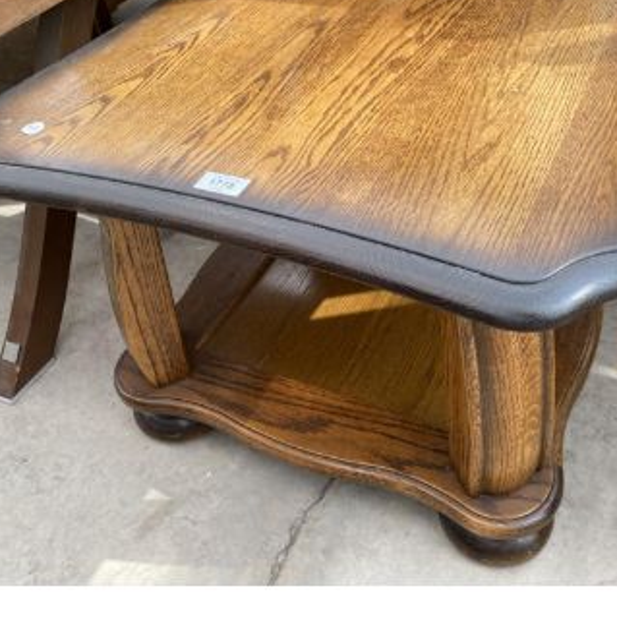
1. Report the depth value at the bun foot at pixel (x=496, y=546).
Maybe 4.7 ft.
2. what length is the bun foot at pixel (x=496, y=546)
0.3 ft or so.
